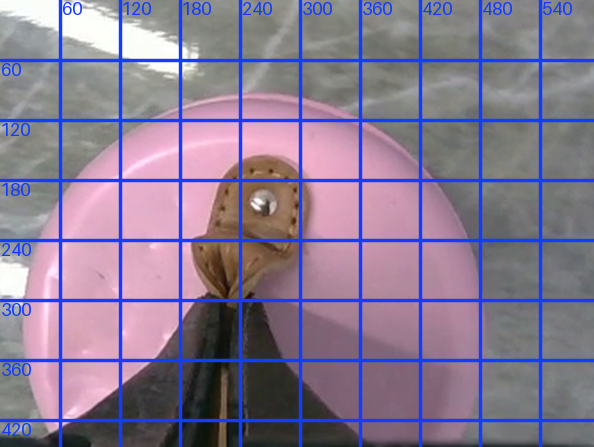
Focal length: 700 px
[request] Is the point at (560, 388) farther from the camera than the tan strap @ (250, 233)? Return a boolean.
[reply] true
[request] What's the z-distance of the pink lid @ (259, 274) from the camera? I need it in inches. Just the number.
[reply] 5.6
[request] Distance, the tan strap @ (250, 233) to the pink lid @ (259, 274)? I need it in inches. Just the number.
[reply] 0.4
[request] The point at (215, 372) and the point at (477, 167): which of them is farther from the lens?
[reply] point at (477, 167)
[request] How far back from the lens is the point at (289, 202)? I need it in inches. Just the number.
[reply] 5.8
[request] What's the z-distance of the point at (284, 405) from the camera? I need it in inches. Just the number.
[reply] 3.5
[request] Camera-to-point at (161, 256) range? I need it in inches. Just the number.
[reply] 6.1
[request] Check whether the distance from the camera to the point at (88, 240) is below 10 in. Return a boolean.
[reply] true
